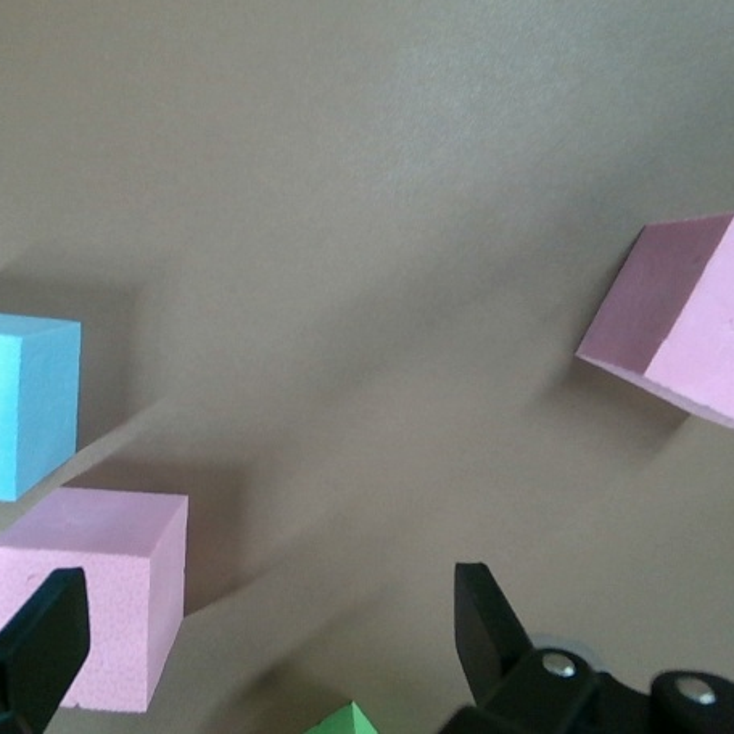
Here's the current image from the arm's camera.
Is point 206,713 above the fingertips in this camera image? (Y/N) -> N
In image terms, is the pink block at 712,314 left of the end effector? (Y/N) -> N
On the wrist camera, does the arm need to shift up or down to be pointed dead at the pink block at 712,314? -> up
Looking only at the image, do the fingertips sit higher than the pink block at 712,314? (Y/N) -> N
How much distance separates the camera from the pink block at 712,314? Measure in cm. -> 21.1 cm
